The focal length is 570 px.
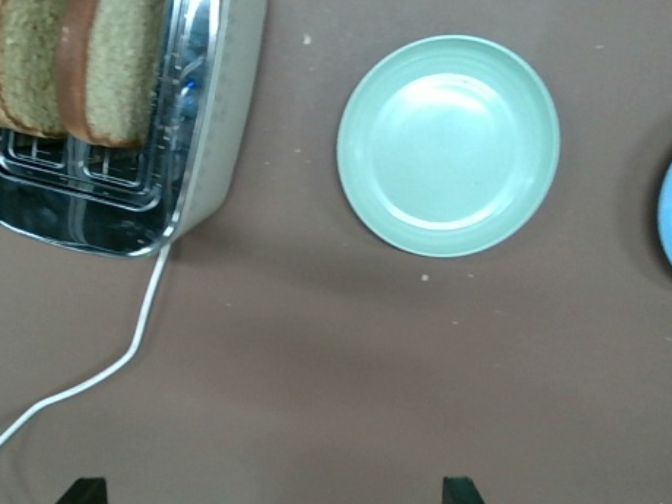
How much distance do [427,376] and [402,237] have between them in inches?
6.16

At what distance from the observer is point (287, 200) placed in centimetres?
55.8

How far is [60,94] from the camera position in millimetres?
321

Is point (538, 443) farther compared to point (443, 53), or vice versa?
point (538, 443)

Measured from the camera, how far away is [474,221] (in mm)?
550

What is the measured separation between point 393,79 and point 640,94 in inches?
8.94

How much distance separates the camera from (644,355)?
589mm

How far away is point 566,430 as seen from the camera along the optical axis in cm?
61.0

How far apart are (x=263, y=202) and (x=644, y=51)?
1.227ft

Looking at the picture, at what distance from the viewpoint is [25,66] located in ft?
1.115

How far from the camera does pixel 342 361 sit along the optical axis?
23.42 inches

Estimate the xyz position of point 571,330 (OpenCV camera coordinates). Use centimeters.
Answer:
(24.0, 8.1, 58.4)

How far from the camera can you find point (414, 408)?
606mm

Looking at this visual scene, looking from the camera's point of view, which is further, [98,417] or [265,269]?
[98,417]

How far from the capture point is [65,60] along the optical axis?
31.2 centimetres

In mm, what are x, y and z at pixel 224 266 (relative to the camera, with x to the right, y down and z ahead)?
(-114, 15, 574)

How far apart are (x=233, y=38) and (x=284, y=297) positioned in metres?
0.269

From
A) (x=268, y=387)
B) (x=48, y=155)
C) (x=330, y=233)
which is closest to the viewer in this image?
(x=48, y=155)

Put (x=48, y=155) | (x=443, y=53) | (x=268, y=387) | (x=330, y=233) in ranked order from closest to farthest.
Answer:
(x=48, y=155)
(x=443, y=53)
(x=330, y=233)
(x=268, y=387)

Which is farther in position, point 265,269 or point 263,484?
point 263,484

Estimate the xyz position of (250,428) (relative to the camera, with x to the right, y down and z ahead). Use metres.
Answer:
(-0.095, 0.195, 0.615)

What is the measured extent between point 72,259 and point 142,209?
0.245m
